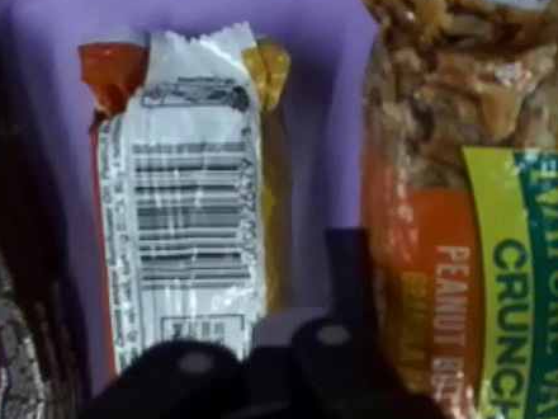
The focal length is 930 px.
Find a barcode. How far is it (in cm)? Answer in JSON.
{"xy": [193, 178], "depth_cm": 19.1}
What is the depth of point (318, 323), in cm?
12.9
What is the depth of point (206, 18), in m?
0.21
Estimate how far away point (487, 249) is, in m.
0.15
